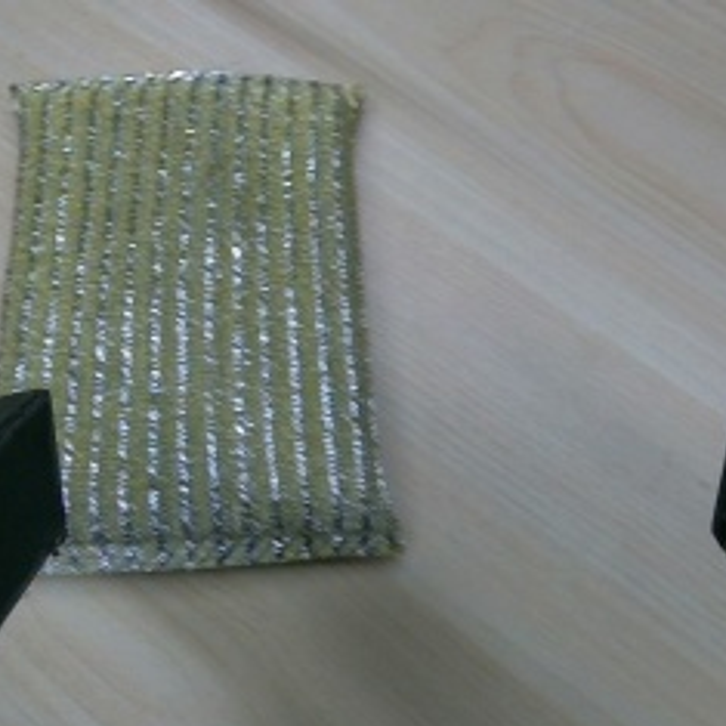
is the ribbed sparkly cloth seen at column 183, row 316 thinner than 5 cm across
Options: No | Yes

No

